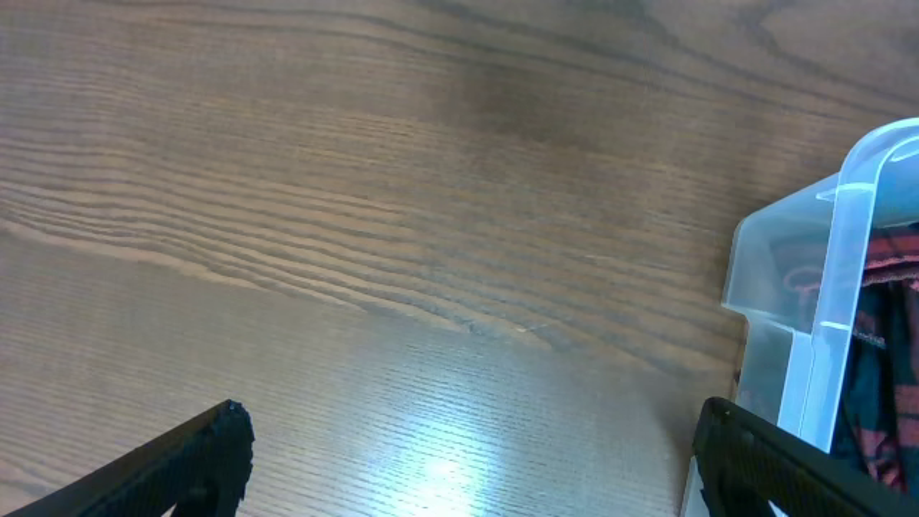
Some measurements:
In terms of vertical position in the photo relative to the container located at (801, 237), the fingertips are further down.
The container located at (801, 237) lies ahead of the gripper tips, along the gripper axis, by 14.2cm.
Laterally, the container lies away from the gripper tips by 17.1cm right.
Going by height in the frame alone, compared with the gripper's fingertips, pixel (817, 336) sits higher.
